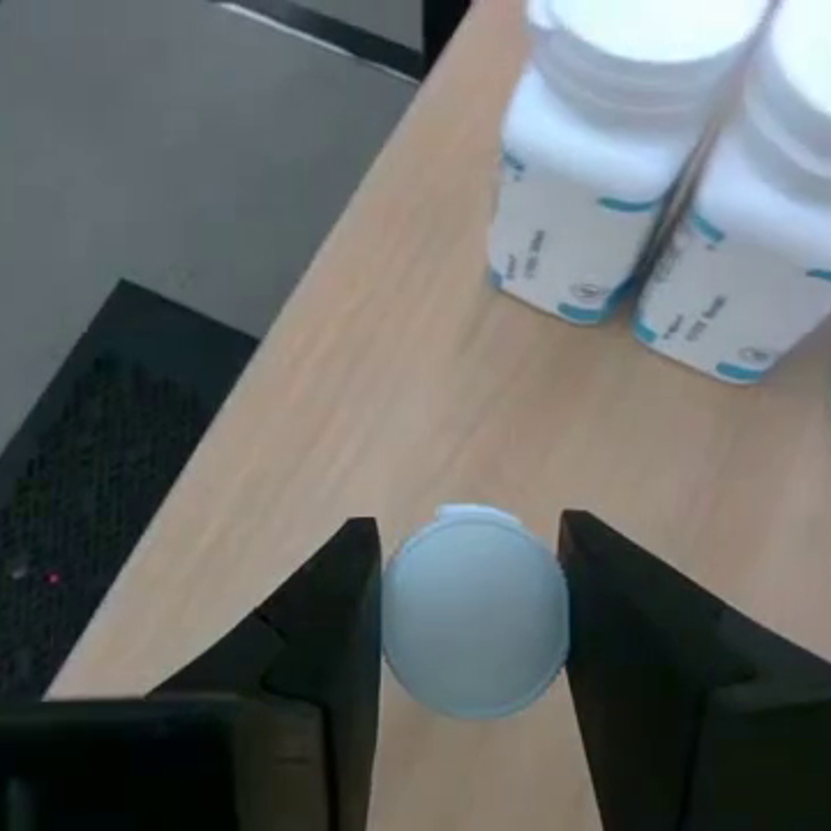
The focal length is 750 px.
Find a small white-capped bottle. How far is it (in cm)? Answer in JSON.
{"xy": [631, 61], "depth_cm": 12.2}
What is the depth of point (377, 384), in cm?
18.8
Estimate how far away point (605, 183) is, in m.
0.14
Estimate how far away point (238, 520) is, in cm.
17.9
